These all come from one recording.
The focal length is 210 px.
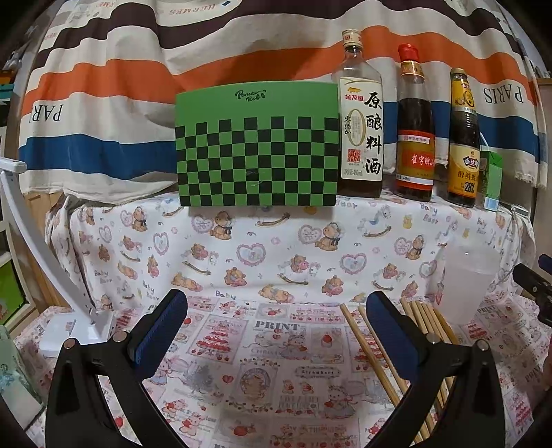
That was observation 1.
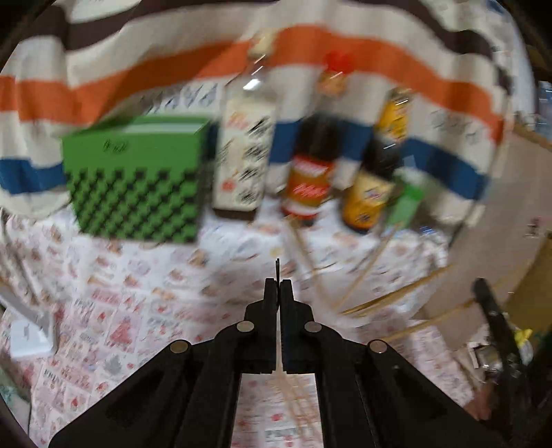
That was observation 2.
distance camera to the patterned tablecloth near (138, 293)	299 mm
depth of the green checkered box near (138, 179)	179 mm
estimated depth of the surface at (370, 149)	272 mm
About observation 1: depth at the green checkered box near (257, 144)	198 mm
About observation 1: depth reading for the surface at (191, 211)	248 mm
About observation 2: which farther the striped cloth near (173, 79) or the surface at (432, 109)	the surface at (432, 109)
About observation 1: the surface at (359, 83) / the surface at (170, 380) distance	401 mm
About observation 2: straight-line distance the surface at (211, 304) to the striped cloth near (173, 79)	367 mm
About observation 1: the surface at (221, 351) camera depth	199 mm
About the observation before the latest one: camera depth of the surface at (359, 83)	208 mm
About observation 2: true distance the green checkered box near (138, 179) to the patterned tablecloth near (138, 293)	223 mm
